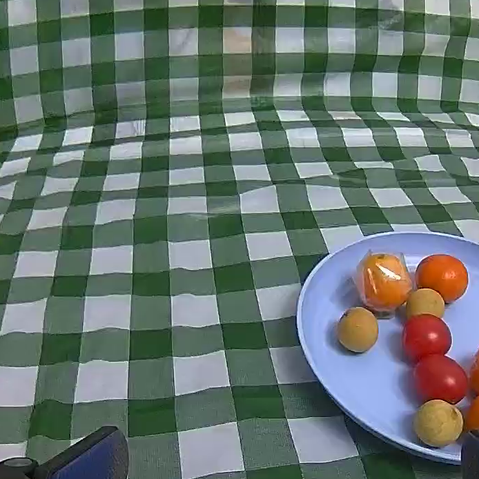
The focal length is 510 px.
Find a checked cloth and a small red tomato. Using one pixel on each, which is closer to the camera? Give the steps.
Checked cloth: pixel (206, 70), depth ~ 54.5 cm
Small red tomato: pixel (440, 378), depth ~ 28.8 cm
Depths: 28.8 < 54.5
Closer: small red tomato
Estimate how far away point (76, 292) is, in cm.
34.7
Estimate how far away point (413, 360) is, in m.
0.315
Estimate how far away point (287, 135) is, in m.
0.528
